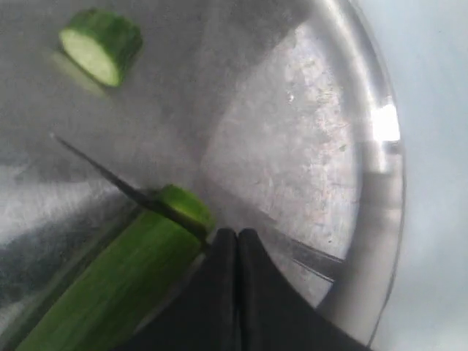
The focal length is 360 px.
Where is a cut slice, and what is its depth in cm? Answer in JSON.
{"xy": [101, 44], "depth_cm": 12.2}
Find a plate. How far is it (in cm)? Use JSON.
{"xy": [365, 219], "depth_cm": 21.2}
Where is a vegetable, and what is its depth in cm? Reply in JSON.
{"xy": [124, 282], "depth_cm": 11.0}
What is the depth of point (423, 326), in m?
0.241
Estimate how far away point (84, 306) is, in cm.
10.5
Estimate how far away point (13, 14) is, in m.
0.123
